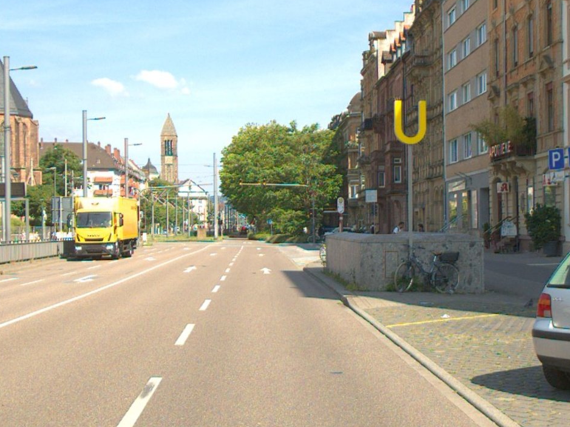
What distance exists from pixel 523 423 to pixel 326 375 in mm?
3002

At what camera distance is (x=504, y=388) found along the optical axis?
9.35 meters

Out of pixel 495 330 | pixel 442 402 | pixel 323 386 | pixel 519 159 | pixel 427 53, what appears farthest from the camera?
pixel 427 53

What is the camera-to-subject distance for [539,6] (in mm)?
46453

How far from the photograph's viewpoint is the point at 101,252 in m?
52.3

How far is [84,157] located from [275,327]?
4991 cm

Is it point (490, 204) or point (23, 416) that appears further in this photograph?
point (490, 204)

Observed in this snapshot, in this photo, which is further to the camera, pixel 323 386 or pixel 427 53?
pixel 427 53

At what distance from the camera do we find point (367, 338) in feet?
45.5

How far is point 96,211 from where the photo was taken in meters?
52.6

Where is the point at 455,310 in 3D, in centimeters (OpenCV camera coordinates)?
(321, 176, 1848)

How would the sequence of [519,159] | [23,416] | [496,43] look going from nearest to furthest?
[23,416]
[519,159]
[496,43]

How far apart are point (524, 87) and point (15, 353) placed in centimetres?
4145

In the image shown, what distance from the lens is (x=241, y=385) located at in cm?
947

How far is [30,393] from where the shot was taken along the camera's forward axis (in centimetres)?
901

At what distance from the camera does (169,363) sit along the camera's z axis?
36.3ft

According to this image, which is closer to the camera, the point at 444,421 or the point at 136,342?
the point at 444,421

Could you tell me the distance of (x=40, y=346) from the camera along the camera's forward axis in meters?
12.5

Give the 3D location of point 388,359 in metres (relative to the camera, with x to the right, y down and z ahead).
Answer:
(1.23, 1.65, 11.60)

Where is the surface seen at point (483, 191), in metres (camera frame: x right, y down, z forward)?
(12.06, -1.27, 59.68)

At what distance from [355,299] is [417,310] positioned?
2.47 m

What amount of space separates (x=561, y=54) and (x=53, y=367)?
122 feet

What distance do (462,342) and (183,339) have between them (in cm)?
380
